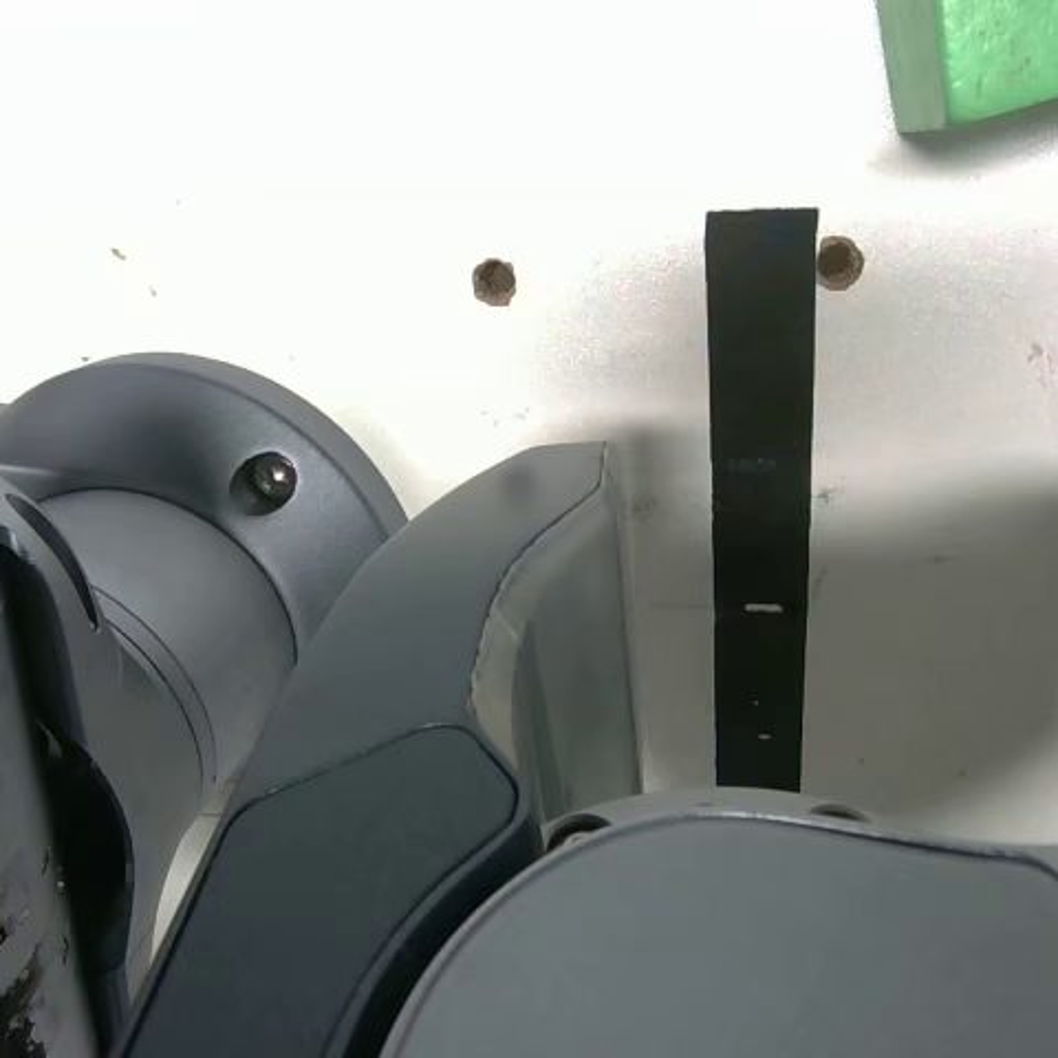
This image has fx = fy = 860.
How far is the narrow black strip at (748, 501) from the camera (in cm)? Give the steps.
True size: about 2.0 cm
Opposite edges: (713, 501), (810, 501)
Size in pixels = 810 - 713 = 97 px
Depth = focal length * true size / size in pixels = 860 * 2.0 / 97 = 17.7 cm
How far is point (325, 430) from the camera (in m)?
0.18
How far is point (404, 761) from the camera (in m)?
0.07
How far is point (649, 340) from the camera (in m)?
0.17
